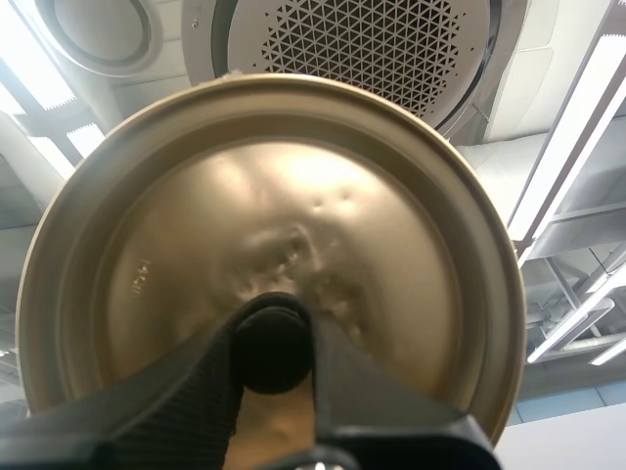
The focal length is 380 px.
**Estimate the distance between the camera and the spot at pixel x=594, y=385. In m, please. Roughly is fine. Number only.**
3.7

**Estimate the distance between the camera and the spot at pixel x=532, y=447. In m, please. Roughly is fine. Number only.**
0.4

**Estimate the distance between the camera and the spot at pixel x=522, y=168. In m, please. Roughly is fine. Number only.**
1.7

**Estimate the distance between the camera and the spot at pixel x=519, y=168. In m, please. Roughly is fine. Number only.**
1.7

**Estimate the distance between the camera and the spot at pixel x=553, y=450. In m, please. Roughly is fine. Number only.**
0.4

**Estimate the distance between the camera and the spot at pixel x=498, y=175. In m, please. Roughly is fine. Number only.**
1.7

**Depth estimate for the spot at pixel x=40, y=129, please. In m, please. Roughly is fine. Number only.**
1.0

